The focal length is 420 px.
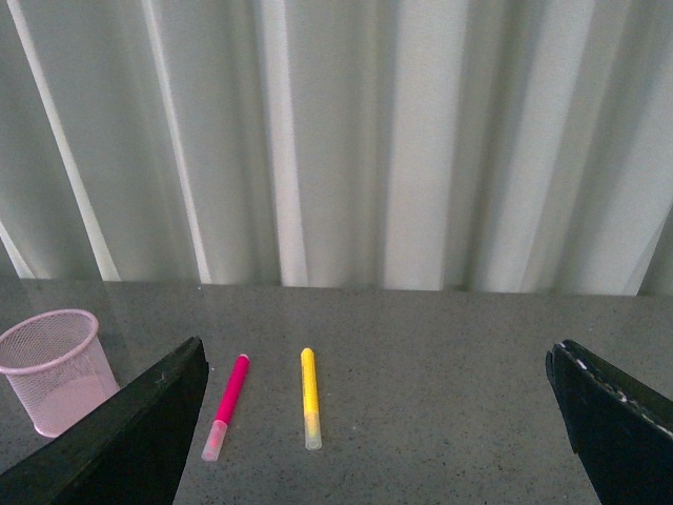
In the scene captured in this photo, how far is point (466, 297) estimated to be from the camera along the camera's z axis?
0.631 m

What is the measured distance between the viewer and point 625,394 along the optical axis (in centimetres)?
7.6

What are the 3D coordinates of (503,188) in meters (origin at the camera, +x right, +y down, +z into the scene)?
(0.235, -0.097, 0.589)

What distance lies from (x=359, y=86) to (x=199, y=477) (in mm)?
483

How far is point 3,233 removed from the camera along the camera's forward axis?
25.58 inches

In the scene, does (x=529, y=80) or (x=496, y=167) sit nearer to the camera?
(x=529, y=80)

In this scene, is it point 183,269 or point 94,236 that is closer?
point 94,236

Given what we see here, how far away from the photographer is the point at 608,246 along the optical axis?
61.4 cm

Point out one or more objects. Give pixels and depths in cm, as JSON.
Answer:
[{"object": "pink cup", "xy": [47, 372], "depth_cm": 37.5}]

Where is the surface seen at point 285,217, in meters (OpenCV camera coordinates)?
(-0.075, -0.059, 0.609)

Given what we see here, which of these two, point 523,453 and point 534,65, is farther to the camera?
point 534,65

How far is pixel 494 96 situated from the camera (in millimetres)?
549

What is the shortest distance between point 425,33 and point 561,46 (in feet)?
0.508

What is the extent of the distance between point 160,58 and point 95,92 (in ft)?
0.397

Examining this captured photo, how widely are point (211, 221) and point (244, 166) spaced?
94 mm

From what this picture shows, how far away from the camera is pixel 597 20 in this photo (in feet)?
1.528

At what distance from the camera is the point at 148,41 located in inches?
20.41

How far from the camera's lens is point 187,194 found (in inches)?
23.21
